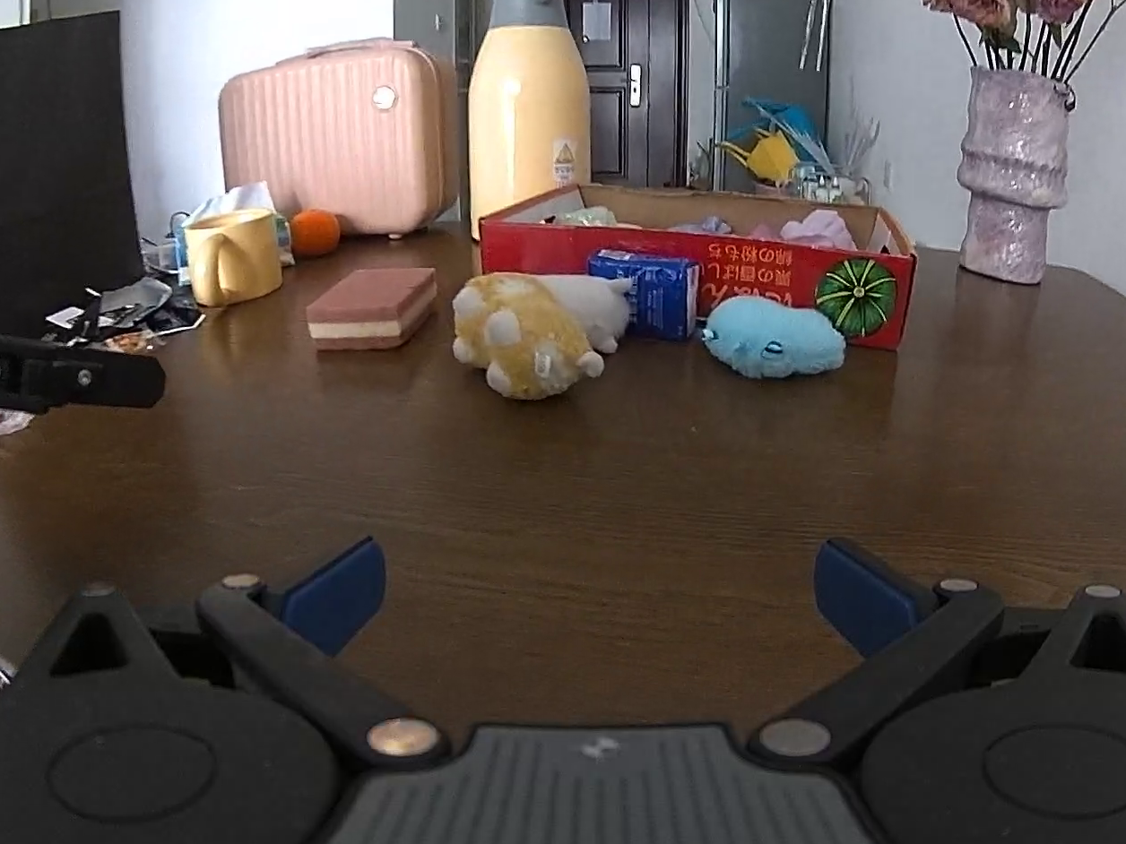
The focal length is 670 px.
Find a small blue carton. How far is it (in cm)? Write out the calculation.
Location: (646, 290)
Opposite edges: (636, 334), (646, 254)
Size in pixels = sqrt((646 - 636)^2 + (334 - 254)^2) = 81 px
Real size ≈ 5.6 cm
Distance = focal length * real size / size in pixels = 670 * 5.6 / 81 = 46.3 cm
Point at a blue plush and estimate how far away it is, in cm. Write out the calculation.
Location: (770, 339)
Opposite edges: (704, 325), (843, 358)
Size in pixels = sqrt((843 - 704)^2 + (358 - 325)^2) = 143 px
Real size ≈ 9.2 cm
Distance = focal length * real size / size in pixels = 670 * 9.2 / 143 = 43.1 cm
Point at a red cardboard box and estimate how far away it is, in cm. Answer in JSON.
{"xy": [763, 268], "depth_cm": 45.7}
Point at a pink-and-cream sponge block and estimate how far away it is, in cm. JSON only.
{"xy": [372, 307], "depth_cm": 44.2}
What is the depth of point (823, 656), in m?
0.202
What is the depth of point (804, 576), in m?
0.240
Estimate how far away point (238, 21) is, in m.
2.664
